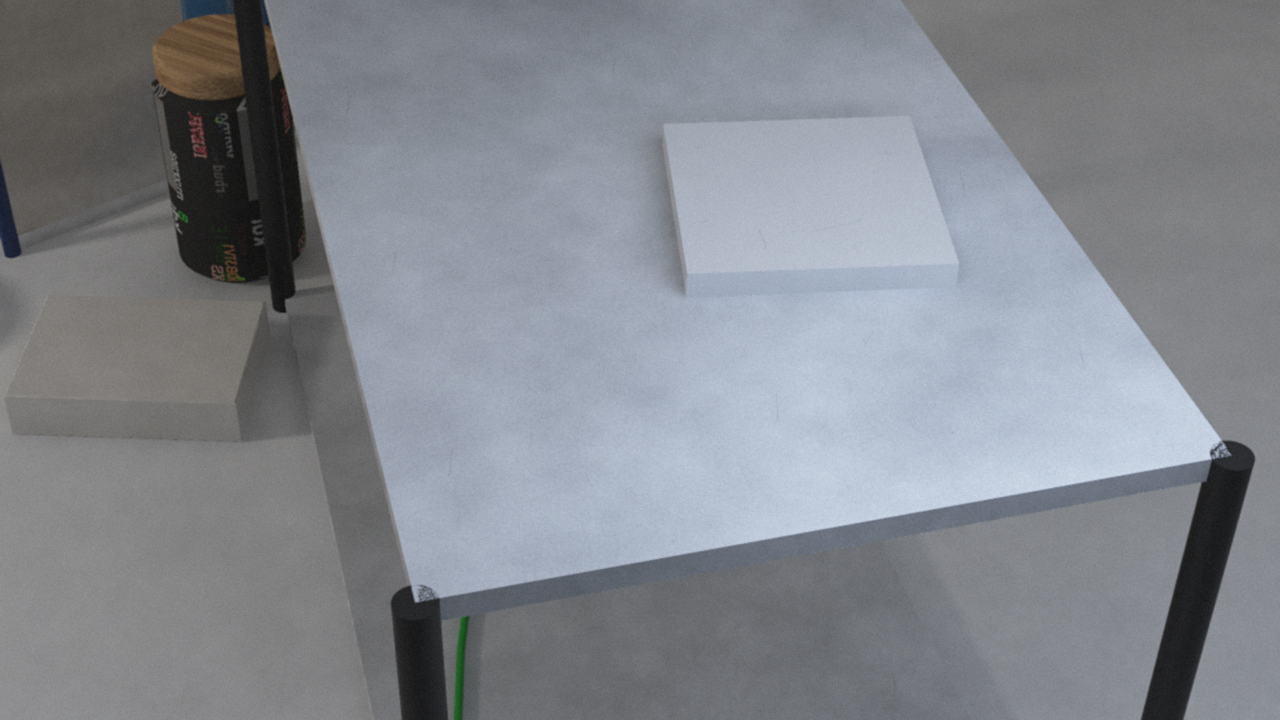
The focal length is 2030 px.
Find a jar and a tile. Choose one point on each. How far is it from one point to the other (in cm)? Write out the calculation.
Jar: pixel (219, 149), depth ~ 101.8 cm
Tile: pixel (805, 207), depth ~ 66.5 cm
Gap in the image plane ~ 27.1 cm
Depth gap = 101.8 - 66.5 = 35.3 cm
Distance = sqrt(gap in the image plane**2 + depth gap**2) = sqrt(27.1**2 + 35.3**2) = 44.5 cm
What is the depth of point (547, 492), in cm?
57.2
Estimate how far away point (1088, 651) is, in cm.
88.2
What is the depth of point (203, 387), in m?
0.973
